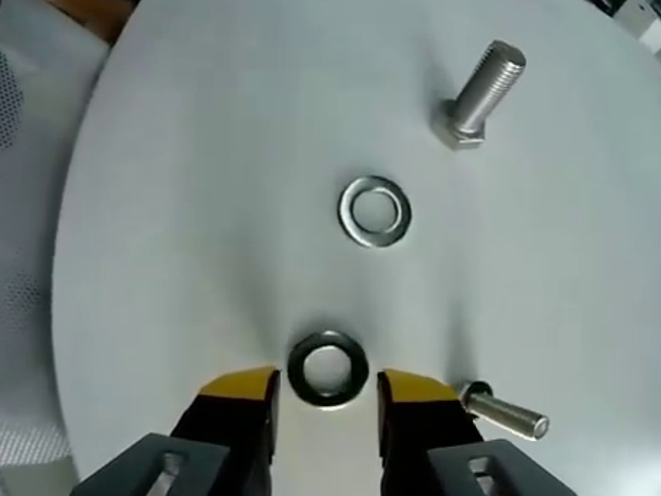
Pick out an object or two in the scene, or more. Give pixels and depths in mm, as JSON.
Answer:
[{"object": "darker washer", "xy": [326, 368], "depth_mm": 128}, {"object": "small upright bolt", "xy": [505, 414], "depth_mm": 92}, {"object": "large upright bolt", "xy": [480, 97], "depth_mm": 122}, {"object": "bright washer", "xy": [376, 207], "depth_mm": 145}]

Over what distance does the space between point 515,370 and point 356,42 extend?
0.222 metres

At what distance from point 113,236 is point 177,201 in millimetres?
42

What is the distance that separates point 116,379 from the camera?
0.387 ft

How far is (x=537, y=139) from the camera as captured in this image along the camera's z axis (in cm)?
16.7

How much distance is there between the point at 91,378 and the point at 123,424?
30mm

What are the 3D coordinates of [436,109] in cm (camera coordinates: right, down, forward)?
(6.4, -8.3, 16.4)

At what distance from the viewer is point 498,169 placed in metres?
0.158

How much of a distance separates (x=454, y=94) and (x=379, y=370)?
0.551 ft

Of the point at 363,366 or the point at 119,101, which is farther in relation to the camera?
the point at 119,101

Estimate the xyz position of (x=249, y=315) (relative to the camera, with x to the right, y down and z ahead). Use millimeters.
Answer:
(-36, 30, 131)

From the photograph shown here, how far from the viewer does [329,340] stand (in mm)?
130

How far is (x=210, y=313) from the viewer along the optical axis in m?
0.130

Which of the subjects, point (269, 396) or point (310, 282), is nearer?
point (269, 396)

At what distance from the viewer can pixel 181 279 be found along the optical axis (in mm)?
132

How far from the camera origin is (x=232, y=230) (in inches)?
5.48

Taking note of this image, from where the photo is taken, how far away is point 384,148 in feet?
0.506

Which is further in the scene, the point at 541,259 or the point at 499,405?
the point at 541,259
